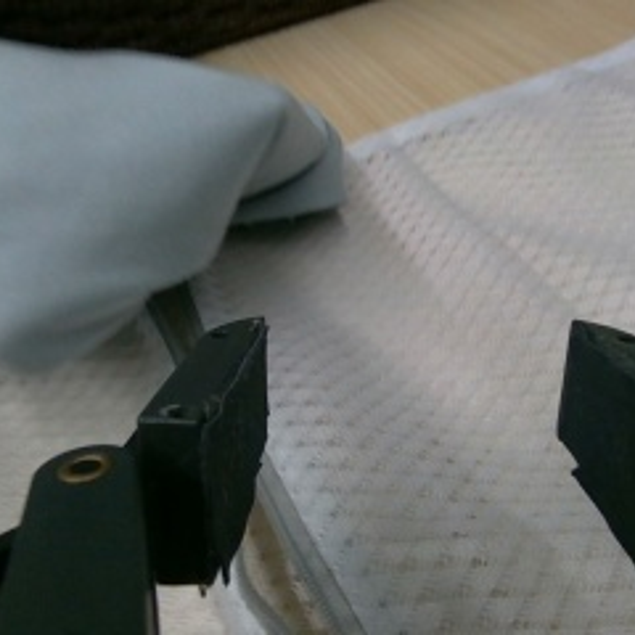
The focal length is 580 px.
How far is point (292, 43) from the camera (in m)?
0.315
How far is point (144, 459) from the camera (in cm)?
6.7
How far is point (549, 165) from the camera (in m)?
0.225
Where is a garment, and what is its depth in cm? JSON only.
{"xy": [51, 199], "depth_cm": 13.9}
